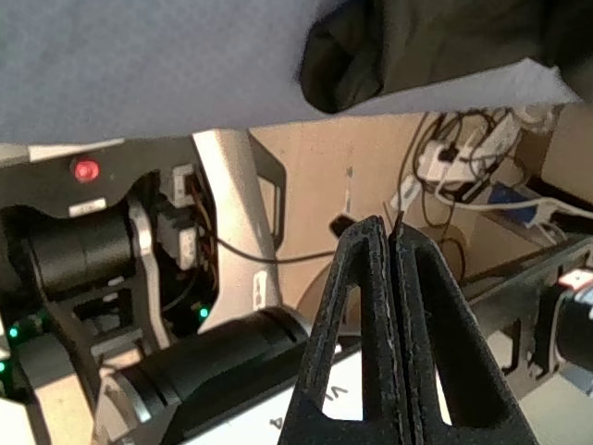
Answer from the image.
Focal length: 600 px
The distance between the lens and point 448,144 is 54.9 in.
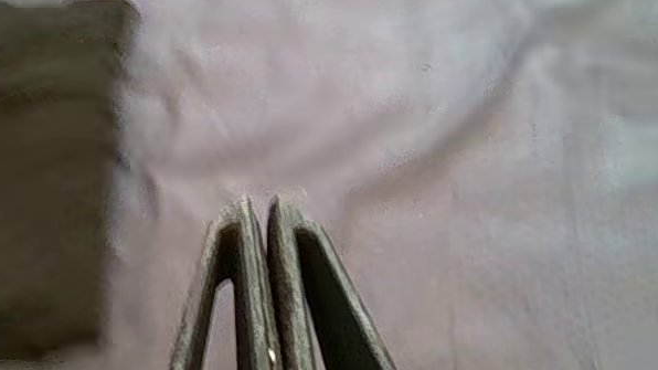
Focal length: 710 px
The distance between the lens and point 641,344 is 17.4 in.
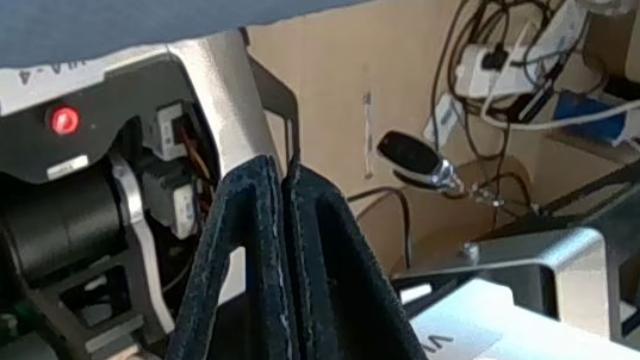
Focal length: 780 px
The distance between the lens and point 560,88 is 65.4 in.
